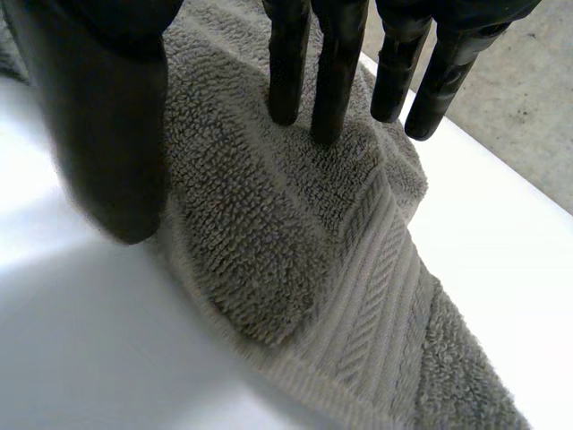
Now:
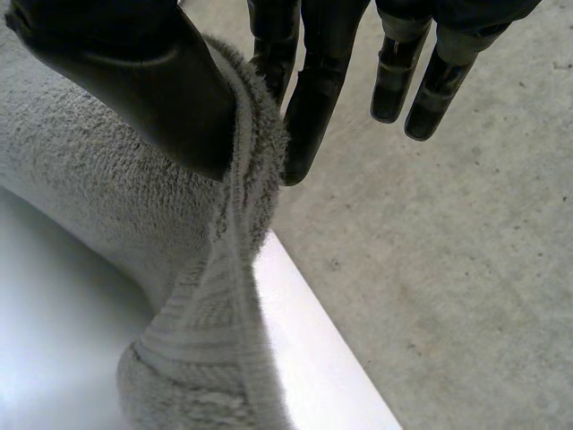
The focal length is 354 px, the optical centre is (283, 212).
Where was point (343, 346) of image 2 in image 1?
[555, 206]
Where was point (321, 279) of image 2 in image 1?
[506, 139]
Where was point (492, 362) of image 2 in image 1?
out of view
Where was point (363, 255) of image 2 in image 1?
[566, 90]
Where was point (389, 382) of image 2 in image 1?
out of view
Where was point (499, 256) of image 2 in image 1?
out of view
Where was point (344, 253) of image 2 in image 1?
[535, 97]
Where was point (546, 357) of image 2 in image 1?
out of view
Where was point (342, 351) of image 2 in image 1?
[559, 210]
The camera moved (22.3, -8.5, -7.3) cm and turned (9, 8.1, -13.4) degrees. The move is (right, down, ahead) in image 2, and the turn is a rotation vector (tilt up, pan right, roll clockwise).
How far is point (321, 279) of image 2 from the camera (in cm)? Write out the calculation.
In image 1: (506, 139)
Lens distortion: small
Without the rotation = (506, 139) rotated by (-9, -8.1, 13.4) degrees = (444, 242)
Shift in x = 444 - 321 = 123 px
Pixels from centre = 444 - 283 = 161 px
Depth = (focal length * move right - pixels from centre * move ahead) / shift = (354 * 22.3 - 161 * (-7.3)) / 123 = (7894.2 - (-1175.3)) / 123 = 9069.5 / 123 = 73.7 cm
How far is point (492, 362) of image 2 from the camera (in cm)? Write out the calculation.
In image 1: out of view, so can't triangulate
Depth: about 57.8 cm
